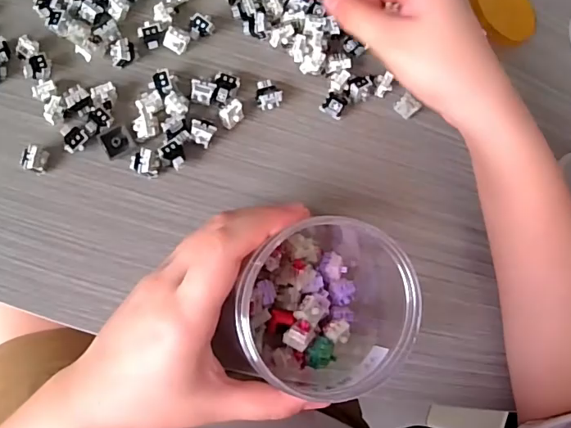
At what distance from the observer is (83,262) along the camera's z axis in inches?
10.95

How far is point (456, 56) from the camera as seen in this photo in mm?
254

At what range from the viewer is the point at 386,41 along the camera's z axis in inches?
10.44

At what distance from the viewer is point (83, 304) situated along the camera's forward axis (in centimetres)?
27.4

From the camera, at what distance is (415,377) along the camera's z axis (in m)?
0.31

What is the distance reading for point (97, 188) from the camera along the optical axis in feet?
0.93

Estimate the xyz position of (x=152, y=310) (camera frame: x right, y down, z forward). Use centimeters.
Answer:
(-6.2, 4.6, 22.9)

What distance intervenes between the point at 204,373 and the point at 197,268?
2.09 inches

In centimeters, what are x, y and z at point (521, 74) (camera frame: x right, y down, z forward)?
(20.2, -11.4, 38.3)

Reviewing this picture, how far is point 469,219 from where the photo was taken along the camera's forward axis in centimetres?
34.7

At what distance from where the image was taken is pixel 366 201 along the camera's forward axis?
0.33 meters

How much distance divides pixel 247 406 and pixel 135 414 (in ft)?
0.18

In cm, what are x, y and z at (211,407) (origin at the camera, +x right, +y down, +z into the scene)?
(-3.4, 9.4, 23.0)

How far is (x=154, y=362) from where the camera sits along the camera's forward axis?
0.22 metres
